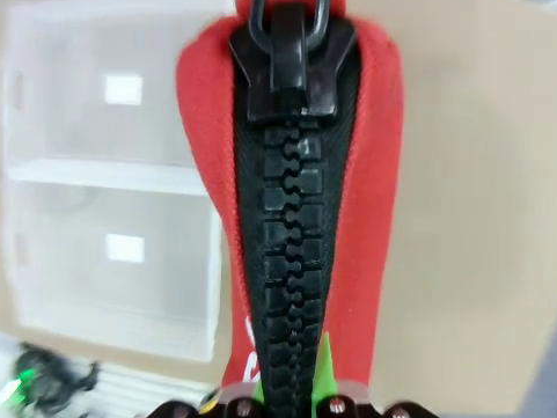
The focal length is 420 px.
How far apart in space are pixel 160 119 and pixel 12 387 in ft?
2.30

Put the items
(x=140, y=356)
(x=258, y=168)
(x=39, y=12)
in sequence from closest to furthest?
(x=258, y=168)
(x=39, y=12)
(x=140, y=356)

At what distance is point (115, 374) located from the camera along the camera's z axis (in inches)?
29.44

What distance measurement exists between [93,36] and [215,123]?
1.610 ft

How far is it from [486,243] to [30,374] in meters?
0.90

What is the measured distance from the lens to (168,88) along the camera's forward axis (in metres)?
0.49

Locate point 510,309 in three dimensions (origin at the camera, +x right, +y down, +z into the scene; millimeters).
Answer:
(321, 136, 510)

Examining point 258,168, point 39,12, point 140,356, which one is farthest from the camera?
point 140,356

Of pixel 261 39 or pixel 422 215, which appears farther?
pixel 422 215

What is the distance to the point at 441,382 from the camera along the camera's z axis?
21.41 inches

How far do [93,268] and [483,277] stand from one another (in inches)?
21.05

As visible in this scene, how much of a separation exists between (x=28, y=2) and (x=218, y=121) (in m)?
0.58

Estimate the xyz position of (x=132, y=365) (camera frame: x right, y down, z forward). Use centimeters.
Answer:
(-22.5, 23.4, 58.4)

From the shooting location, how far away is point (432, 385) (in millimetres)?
546

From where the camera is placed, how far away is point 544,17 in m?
0.42

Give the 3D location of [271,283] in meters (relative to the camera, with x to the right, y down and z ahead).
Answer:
(-0.002, 0.016, 0.091)

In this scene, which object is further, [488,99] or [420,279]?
[420,279]

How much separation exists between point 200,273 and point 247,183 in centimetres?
46.6

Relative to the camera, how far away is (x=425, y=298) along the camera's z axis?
517 mm

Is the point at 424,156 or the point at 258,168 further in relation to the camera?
the point at 424,156

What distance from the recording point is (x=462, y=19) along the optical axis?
1.423 feet

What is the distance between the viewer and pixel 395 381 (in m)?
0.55

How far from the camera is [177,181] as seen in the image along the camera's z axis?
1.460 ft
